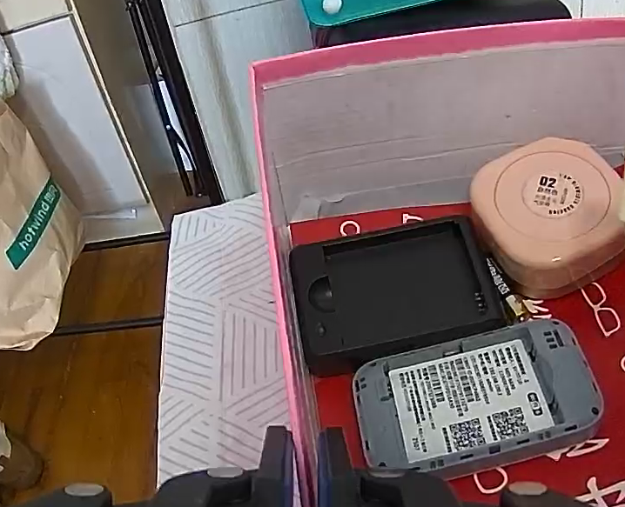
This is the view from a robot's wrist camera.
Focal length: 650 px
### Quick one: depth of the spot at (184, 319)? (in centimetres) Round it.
about 32 centimetres

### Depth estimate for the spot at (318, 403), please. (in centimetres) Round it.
about 27 centimetres

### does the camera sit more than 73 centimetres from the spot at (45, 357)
yes

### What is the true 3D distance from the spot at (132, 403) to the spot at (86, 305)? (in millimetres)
about 273 millimetres

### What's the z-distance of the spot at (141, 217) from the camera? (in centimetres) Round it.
about 134 centimetres

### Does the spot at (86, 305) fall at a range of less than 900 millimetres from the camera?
no

